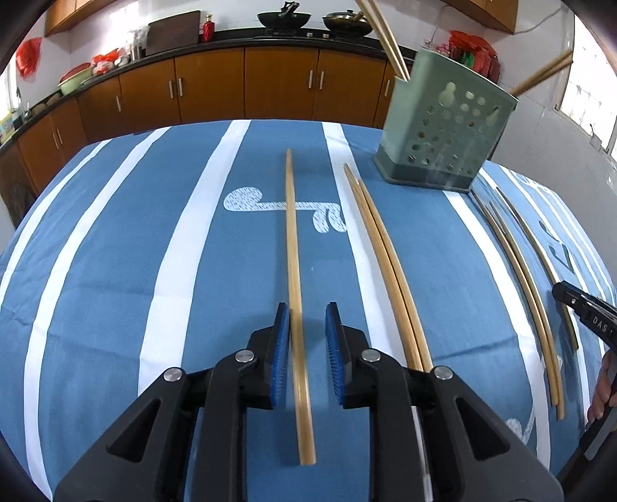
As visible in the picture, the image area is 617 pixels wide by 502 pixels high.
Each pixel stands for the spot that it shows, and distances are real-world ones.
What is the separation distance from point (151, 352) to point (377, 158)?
278 mm

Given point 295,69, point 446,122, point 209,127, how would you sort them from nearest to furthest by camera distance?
point 446,122
point 209,127
point 295,69

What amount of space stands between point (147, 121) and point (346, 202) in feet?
4.815

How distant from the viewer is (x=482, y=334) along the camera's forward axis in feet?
0.424

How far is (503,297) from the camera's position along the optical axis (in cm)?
15.1

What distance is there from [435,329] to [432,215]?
0.119m

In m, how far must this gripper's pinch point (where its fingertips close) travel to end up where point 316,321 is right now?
0.007

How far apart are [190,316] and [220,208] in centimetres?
9.4

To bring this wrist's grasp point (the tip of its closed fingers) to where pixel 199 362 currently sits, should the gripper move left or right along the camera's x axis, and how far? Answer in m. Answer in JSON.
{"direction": "left", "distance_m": 0.057}

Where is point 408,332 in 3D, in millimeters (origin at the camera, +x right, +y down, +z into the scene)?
(60, 48, 126)

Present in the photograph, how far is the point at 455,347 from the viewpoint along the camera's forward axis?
0.124 metres

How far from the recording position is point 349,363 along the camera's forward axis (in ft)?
0.235

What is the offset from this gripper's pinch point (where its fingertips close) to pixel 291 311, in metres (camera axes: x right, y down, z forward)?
(-0.009, -0.001, 0.001)

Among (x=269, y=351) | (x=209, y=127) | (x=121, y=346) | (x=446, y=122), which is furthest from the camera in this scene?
(x=209, y=127)

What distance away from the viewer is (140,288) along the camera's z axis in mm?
128

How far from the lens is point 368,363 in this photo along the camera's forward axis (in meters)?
0.071

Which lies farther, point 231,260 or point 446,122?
point 446,122

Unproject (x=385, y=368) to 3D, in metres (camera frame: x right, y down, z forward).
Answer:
(0.025, 0.038, 0.068)

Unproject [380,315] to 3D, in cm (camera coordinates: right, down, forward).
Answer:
(4.4, 3.9, 13.6)

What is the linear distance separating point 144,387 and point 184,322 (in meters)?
0.047

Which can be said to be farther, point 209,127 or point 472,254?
point 209,127

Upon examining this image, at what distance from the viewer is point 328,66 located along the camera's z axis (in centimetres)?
97.8

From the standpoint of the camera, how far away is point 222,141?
0.259 meters

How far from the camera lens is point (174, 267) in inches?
5.60

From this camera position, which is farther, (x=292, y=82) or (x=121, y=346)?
(x=292, y=82)

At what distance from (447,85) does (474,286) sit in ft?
0.566

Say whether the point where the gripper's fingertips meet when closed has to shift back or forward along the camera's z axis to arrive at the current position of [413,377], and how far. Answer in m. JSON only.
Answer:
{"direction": "back", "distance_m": 0.063}
